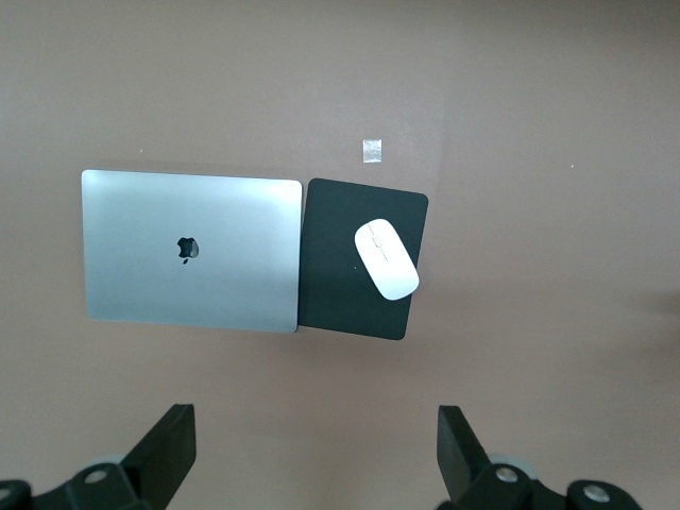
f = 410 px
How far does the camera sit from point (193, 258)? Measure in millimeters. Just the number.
571
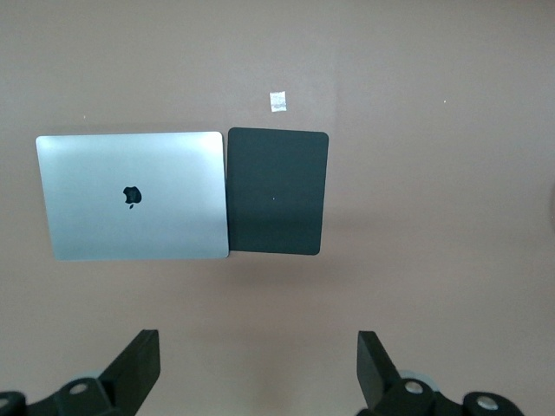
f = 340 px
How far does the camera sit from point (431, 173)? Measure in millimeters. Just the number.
554
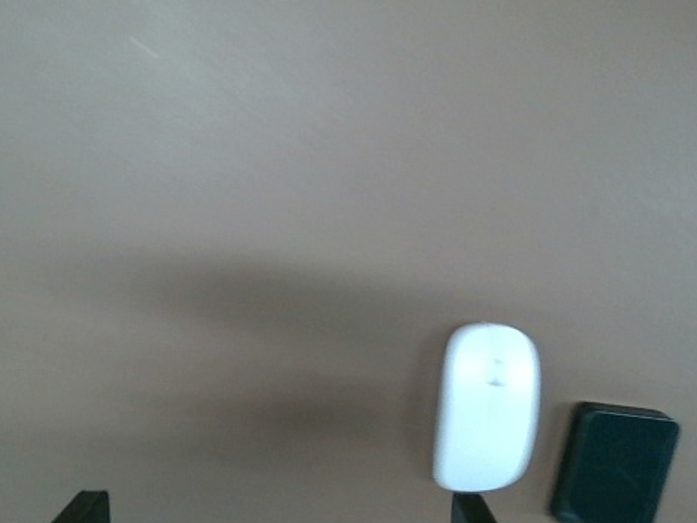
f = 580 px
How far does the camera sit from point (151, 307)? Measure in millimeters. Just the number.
336
